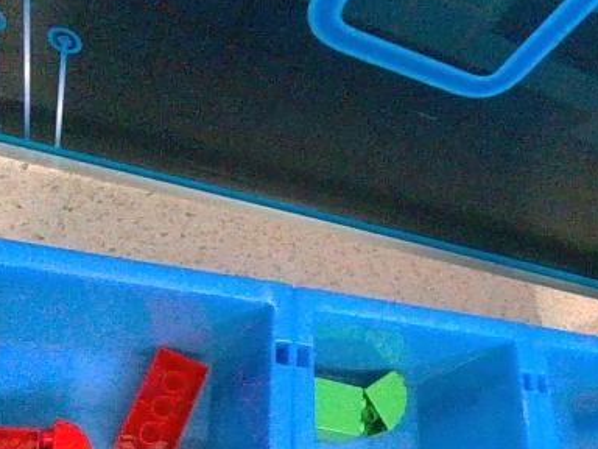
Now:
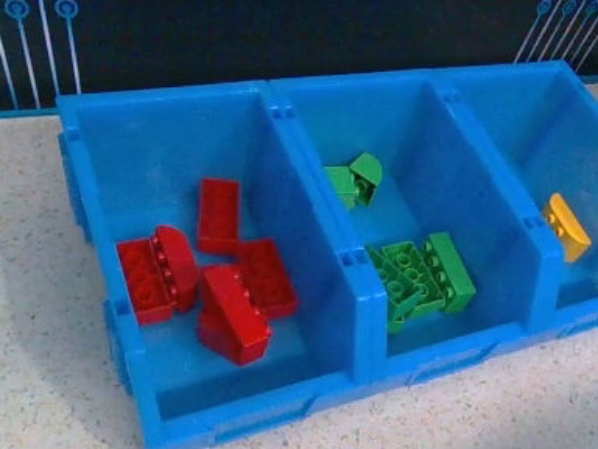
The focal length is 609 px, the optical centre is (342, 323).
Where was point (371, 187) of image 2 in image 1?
[381, 427]
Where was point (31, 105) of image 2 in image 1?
out of view
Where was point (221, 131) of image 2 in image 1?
[202, 322]
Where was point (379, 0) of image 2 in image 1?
[498, 169]
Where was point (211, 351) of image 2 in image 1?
out of view
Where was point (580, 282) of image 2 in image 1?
out of view
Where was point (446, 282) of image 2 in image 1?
out of view
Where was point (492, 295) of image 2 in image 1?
out of view
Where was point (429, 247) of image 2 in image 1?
out of view
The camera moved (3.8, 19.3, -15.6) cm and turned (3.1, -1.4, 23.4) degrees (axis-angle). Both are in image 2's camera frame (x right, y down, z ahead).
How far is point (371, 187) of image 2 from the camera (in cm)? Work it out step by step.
Same point in image 1: (381, 427)
Lens distortion: small
Corrected for the turn = (381, 427) rotated by (-3.1, 1.4, -23.4) degrees = (441, 433)
Shift in y = 433 - 187 = 246 px
Pixels from centre = 433 - 323 = 110 px
Depth = (focal length * move down - pixels from centre * move ahead) / shift = (609 * 19.3 - 110 * (-15.6)) / 246 = (11753.7 - (-1716)) / 246 = 13469.7 / 246 = 54.8 cm
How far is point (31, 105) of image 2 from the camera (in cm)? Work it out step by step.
Same point in image 1: out of view, so can't triangulate
Estimated depth: about 55.3 cm
